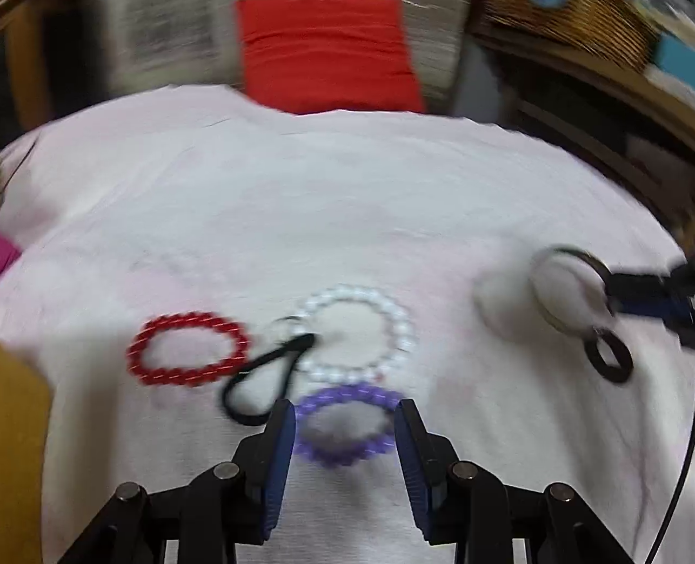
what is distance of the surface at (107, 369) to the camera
About 5.8 inches.

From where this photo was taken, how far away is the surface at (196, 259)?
About 8.5 inches.

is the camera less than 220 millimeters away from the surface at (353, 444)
Yes.

